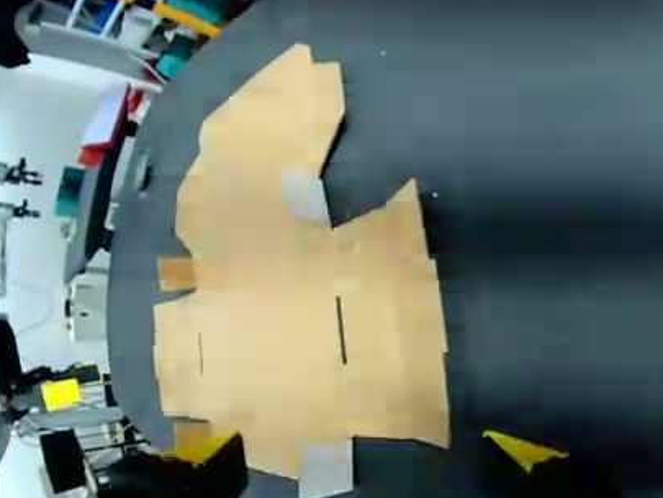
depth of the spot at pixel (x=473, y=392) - 15.7 cm.
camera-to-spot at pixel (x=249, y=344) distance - 28.0 cm.
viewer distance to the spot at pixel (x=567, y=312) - 13.5 cm.
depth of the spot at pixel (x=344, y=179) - 24.2 cm.
